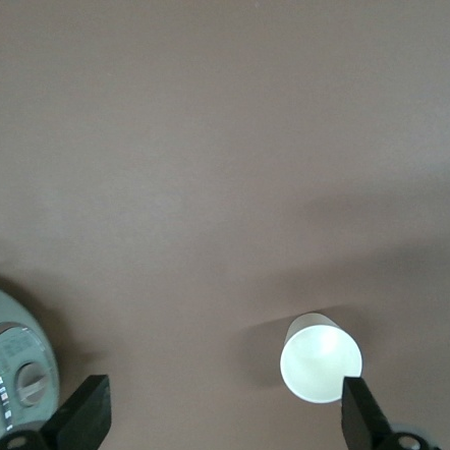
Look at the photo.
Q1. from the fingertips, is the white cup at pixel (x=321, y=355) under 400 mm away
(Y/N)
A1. Y

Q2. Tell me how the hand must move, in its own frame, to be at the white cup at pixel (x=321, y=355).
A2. right by 91 mm / down by 86 mm / forward by 282 mm

